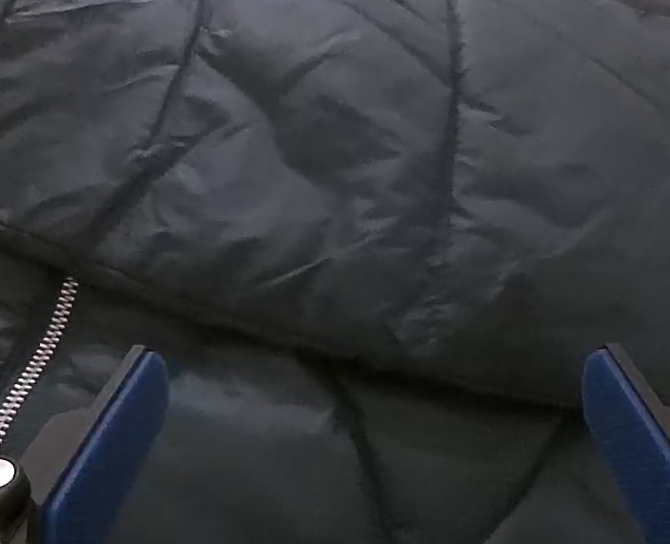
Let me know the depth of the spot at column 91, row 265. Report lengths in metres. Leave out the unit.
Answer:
0.158
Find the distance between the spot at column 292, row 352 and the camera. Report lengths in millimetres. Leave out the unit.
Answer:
153
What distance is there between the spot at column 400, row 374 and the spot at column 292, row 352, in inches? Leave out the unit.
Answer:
1.1
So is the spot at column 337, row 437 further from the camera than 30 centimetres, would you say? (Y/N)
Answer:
N
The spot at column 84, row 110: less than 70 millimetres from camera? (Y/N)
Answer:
N
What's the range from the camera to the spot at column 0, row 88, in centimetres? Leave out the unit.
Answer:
17.2
